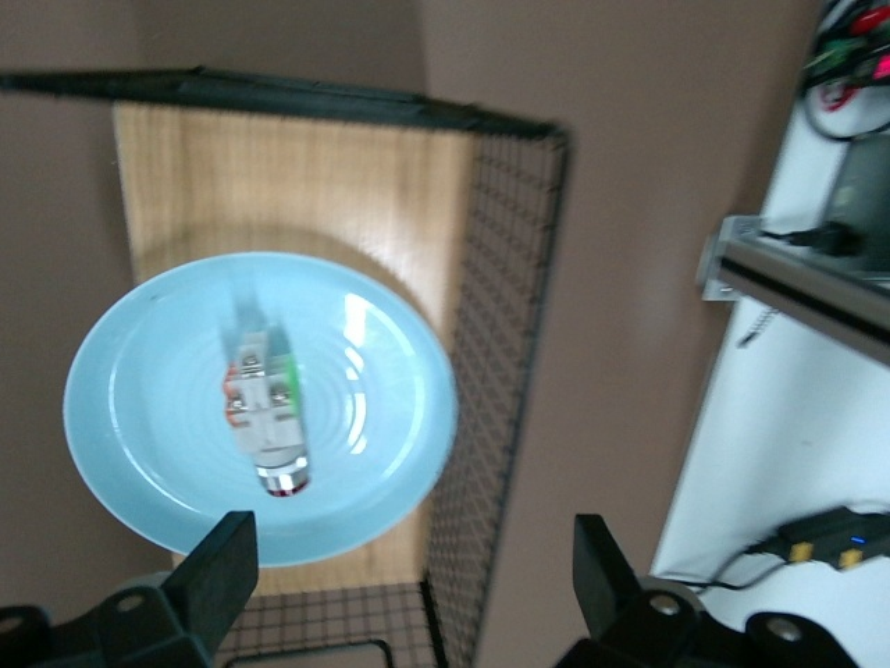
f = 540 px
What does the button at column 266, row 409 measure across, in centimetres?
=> 3.5 centimetres.
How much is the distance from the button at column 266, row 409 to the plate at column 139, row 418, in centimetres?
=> 6.4 centimetres.
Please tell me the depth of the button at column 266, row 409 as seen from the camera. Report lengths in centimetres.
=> 26.7 centimetres.
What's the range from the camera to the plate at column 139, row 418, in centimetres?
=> 26.7 centimetres.
